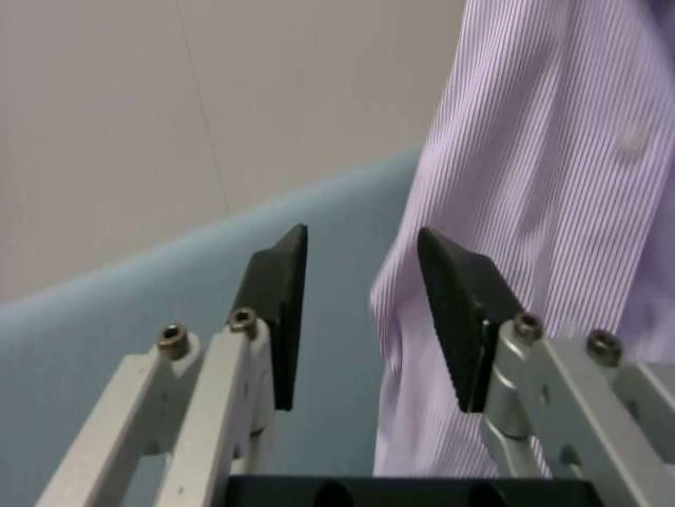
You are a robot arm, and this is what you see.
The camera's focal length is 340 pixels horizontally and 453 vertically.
* **estimated 3D distance, the spot at (99, 276) to the spot at (449, 32):** 27.7 inches
* **depth offset the spot at (354, 277) relative to the spot at (99, 276):** 3.8 inches
* **range to the spot at (74, 213):** 18.9 inches
* **line length the spot at (303, 96) to the spot at (292, 77):** 1.2 inches
* **the spot at (74, 213) to the spot at (354, 277) dist:** 16.1 inches
* **depth at the spot at (303, 96):** 23.7 inches
* **the spot at (292, 77) distance from lens:** 23.4 inches
